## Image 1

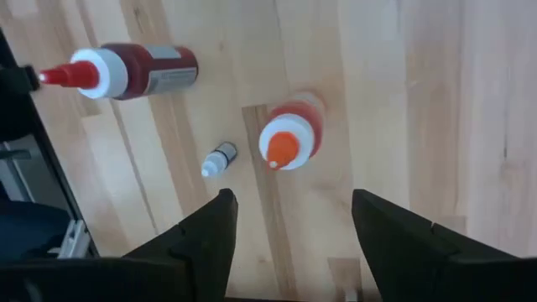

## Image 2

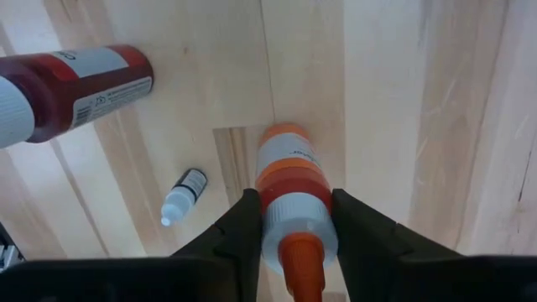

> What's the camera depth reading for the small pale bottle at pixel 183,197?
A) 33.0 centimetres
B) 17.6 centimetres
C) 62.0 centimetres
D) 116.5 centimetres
B
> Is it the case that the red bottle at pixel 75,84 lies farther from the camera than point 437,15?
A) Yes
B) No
B
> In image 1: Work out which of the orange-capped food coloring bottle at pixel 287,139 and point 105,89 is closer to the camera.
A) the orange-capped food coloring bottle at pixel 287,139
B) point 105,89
A
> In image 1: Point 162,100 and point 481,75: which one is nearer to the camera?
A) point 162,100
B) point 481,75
B
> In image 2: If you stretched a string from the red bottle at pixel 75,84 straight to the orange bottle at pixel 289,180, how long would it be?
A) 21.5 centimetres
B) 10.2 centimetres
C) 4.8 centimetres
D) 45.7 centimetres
B
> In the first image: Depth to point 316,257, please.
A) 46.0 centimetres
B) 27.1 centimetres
B
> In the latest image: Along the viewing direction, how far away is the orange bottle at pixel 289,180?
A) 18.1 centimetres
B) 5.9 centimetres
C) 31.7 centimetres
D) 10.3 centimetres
D
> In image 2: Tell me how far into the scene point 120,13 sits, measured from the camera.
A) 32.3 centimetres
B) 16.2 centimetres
B
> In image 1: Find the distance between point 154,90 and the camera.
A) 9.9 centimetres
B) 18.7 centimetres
B
